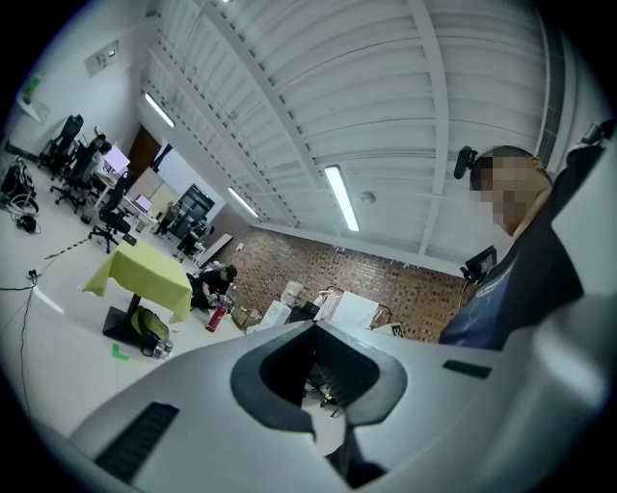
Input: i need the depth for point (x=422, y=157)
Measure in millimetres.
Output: 1237 millimetres
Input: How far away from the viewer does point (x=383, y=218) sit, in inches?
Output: 93.2 inches
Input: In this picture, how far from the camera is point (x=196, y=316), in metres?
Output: 1.803 metres
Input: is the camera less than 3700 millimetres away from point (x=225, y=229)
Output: No
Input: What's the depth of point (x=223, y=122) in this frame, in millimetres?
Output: 2030 millimetres
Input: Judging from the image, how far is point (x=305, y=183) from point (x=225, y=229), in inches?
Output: 218.0 inches
